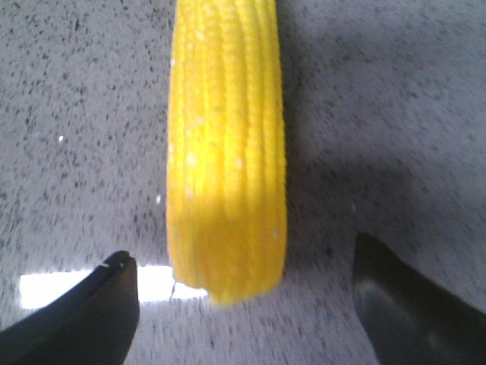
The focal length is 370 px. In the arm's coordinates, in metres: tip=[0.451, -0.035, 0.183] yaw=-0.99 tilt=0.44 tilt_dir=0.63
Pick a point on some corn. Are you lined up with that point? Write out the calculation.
Corn: at (226, 211)
Spot straight below the gripper: (251, 262)
Error right in the picture ~ -0.009 m
Error up in the picture ~ 0.020 m
Picture right, in the arm's axes = (cos(yaw), sin(yaw)) = (cos(-0.99), sin(-0.99)) = (0.549, -0.836)
Picture up, in the arm's axes = (-sin(yaw), cos(yaw)) = (0.836, 0.549)
Move = error right * picture right + error up * picture up = -0.009 * (0.549, -0.836) + 0.020 * (0.836, 0.549) = (0.012, 0.019) m
Target = tip + move = (0.451, -0.035) + (0.012, 0.019) = (0.463, -0.016) m
Distance to move = sqrt(0.012**2 + 0.019**2) = 0.022 m
Lined up (within 0.02 m)? 0.022 >= 0.02, so no
